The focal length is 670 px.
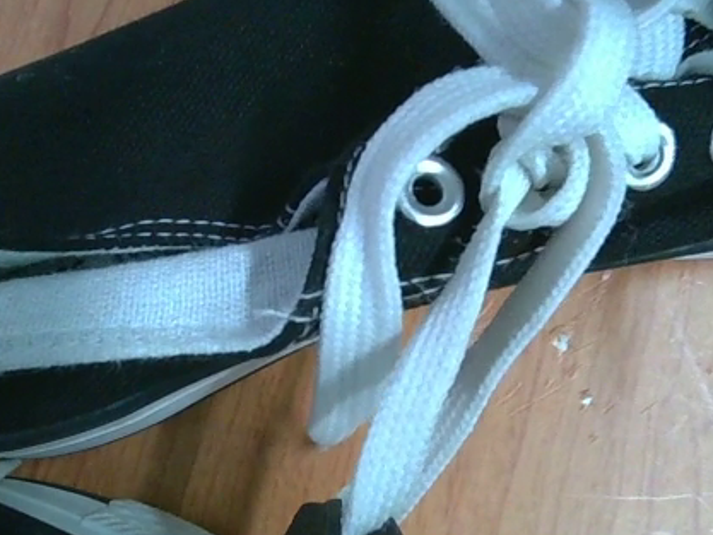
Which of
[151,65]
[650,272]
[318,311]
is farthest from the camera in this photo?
[650,272]

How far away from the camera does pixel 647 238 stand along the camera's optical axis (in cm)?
11.6

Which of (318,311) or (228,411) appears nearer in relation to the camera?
(318,311)

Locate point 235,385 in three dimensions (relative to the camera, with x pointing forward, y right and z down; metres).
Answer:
(0.134, -0.025, 0.024)

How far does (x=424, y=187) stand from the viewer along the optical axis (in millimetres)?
101

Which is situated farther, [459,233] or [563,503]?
[563,503]

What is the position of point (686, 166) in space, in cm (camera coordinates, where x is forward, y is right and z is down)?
(11.1, 5.4, -1.6)

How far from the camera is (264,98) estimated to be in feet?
0.39

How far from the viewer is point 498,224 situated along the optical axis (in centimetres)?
9.4

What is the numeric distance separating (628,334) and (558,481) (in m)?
0.03

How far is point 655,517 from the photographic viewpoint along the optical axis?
132 mm

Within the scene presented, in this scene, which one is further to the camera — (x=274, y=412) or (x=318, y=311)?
(x=274, y=412)

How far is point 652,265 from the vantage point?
142mm

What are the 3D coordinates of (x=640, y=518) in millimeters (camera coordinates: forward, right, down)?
(132, 57, 51)

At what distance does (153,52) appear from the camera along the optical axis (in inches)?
4.61

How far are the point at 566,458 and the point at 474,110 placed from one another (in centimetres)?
8.0

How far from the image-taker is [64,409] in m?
0.10

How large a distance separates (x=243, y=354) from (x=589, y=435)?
0.08 metres

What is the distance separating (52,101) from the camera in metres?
0.11

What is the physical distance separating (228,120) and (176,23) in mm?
20

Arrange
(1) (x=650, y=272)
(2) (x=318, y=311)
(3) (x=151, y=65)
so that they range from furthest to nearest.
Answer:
(1) (x=650, y=272), (3) (x=151, y=65), (2) (x=318, y=311)

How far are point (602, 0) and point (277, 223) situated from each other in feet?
0.19

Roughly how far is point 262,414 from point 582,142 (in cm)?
7.9
